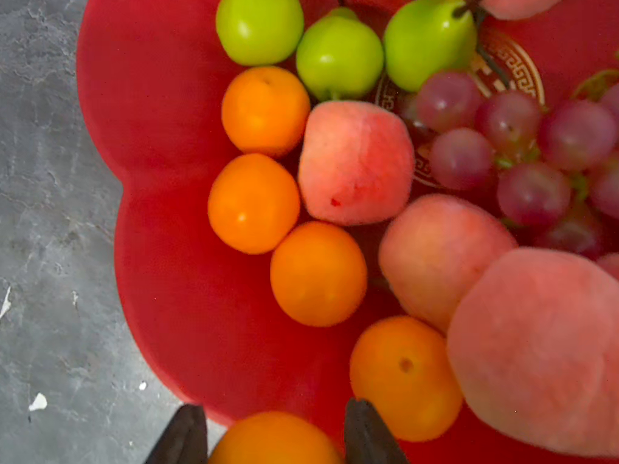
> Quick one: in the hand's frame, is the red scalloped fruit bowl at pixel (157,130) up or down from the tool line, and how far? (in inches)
1.5 up
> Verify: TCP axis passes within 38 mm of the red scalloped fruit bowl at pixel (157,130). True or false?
False
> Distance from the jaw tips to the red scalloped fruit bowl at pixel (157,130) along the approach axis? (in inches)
3.1
